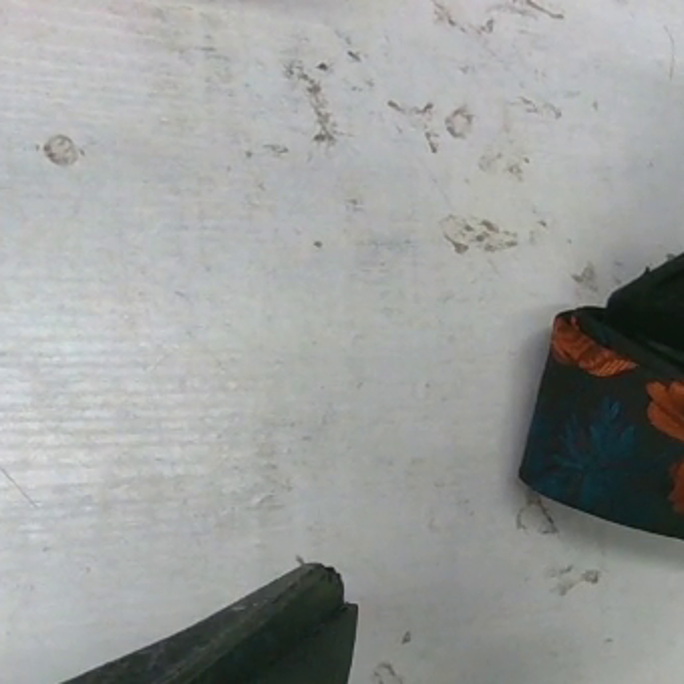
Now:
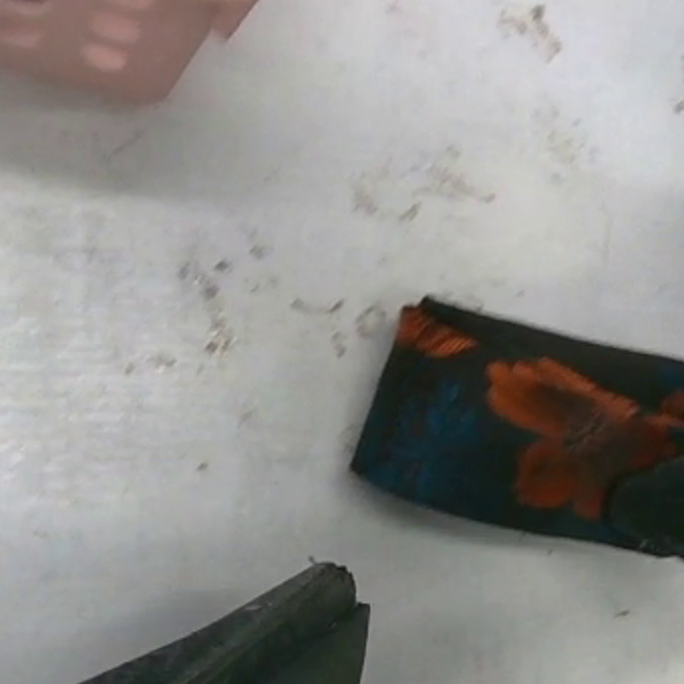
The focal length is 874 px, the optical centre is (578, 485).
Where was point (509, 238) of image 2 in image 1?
[580, 53]
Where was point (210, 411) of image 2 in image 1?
[321, 196]
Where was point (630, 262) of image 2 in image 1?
out of view
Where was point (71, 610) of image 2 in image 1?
[213, 367]
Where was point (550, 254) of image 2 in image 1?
[619, 69]
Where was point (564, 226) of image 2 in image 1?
[630, 44]
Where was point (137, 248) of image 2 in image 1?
[249, 49]
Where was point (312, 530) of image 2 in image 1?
[420, 310]
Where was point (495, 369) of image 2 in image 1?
moved
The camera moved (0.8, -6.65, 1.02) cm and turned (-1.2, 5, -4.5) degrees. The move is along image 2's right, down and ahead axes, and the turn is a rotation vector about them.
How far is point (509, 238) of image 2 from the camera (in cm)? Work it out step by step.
Same point in image 1: (580, 53)
Lens distortion: small
With the camera's turn undone = (580, 53) rotated by (1.2, -5, 4.5) degrees = (538, 28)
Parallax in y = 28 - 238 = -210 px
Pixels from centre = 28 - 485 = -457 px
Depth = (focal length * move down - pixels from centre * move ahead) / parallax = (874 * (-6.65) - (-457) * 1.02) / (-210) = (-5812.1 - (-466.14)) / (-210) = -5345.96 / (-210) = 25.5 cm
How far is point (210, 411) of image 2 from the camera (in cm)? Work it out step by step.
Same point in image 1: (321, 196)
Lens distortion: small
With the camera's turn undone = (321, 196) rotated by (1.2, -5, 4.5) degrees = (259, 144)
Parallax in y = 144 - 411 = -267 px
Pixels from centre = 144 - 485 = -341 px
Depth = (focal length * move down - pixels from centre * move ahead) / parallax = (874 * (-6.65) - (-341) * 1.02) / (-267) = (-5812.1 - (-347.82)) / (-267) = -5464.28 / (-267) = 20.5 cm
